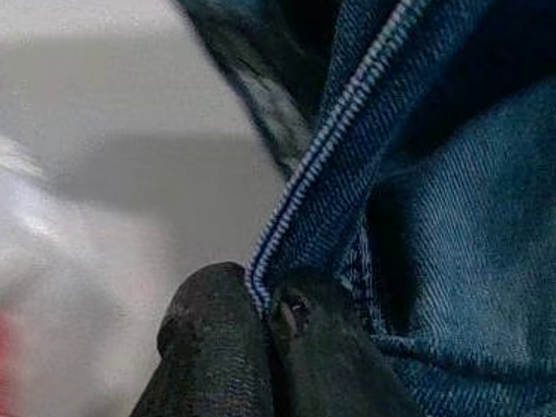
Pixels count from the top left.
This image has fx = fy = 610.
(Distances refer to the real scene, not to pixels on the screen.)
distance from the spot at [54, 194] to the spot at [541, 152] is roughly 0.160m
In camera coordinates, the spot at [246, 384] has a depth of 0.066m.
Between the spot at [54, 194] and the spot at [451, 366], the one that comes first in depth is the spot at [451, 366].
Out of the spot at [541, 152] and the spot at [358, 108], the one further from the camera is the spot at [541, 152].
